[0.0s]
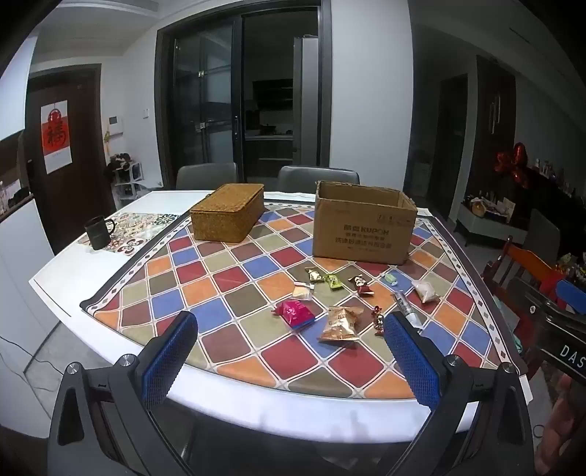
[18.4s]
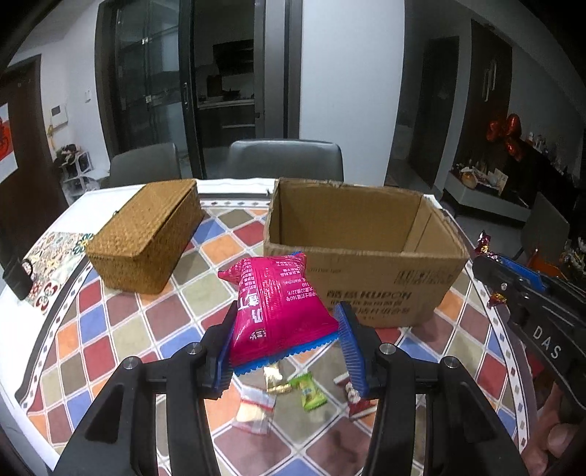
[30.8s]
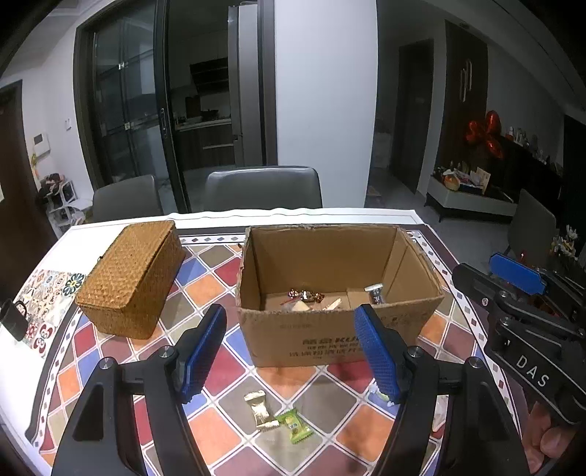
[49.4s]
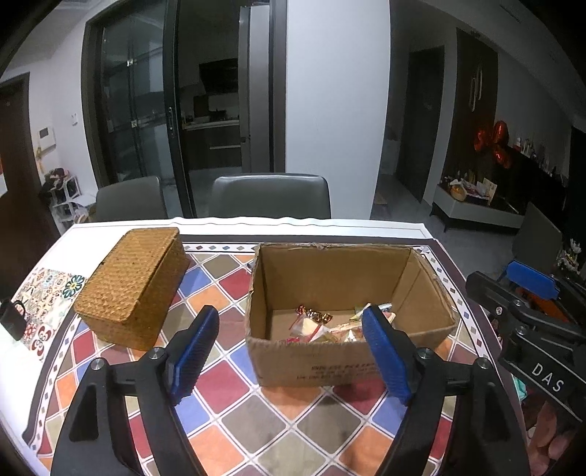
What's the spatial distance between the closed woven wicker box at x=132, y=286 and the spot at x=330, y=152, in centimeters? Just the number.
123.4

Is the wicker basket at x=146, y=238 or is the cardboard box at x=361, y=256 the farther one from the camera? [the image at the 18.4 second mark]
wicker basket

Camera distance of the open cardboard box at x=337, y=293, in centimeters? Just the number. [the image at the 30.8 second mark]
39.8

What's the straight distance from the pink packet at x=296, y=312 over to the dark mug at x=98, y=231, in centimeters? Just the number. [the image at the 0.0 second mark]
70.8

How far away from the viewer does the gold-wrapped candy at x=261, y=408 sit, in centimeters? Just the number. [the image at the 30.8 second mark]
24.0

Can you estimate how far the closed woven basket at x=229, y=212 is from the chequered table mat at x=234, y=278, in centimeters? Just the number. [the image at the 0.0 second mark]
18.0

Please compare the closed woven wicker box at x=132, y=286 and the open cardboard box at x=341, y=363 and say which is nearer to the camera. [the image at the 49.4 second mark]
open cardboard box

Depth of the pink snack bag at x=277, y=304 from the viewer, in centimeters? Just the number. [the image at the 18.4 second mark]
9.3

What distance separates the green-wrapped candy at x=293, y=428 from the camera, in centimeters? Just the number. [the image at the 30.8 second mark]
21.5

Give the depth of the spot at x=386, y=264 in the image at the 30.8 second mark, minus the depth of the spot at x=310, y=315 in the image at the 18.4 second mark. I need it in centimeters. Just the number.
26.8

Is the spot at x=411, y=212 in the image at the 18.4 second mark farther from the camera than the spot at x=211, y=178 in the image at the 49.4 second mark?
No

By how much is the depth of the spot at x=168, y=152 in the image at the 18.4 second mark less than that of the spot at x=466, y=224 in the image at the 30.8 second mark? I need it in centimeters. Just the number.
126.7

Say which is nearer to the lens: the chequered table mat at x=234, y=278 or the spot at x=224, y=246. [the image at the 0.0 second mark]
chequered table mat at x=234, y=278

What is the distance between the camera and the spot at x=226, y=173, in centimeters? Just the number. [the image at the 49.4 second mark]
296.3

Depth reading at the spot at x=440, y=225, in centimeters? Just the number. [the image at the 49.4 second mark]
208.0

